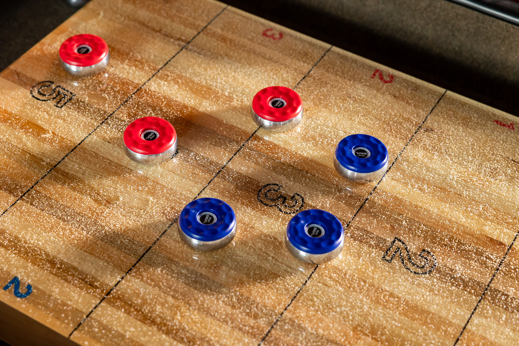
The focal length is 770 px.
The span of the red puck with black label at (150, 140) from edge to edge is 58 mm.
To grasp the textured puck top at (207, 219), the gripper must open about 57 mm.
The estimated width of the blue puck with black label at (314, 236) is 58 mm.
